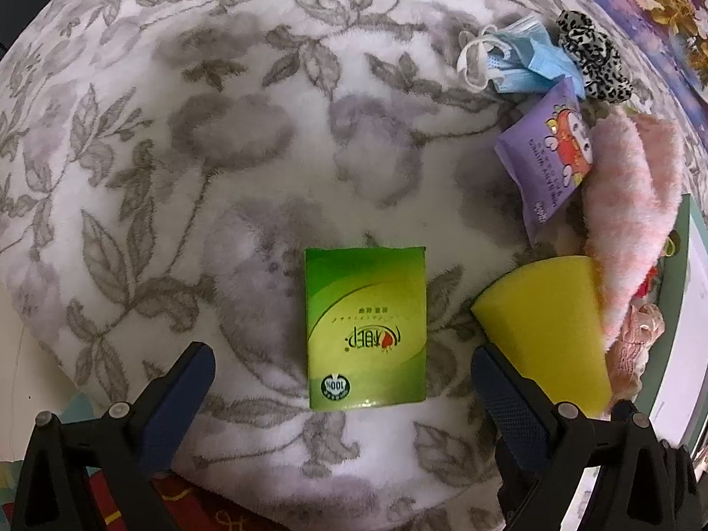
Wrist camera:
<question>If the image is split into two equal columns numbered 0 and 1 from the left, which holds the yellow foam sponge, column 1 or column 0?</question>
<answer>Column 1.</answer>
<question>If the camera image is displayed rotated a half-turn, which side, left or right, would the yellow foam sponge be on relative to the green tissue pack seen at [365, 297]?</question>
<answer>Left.</answer>
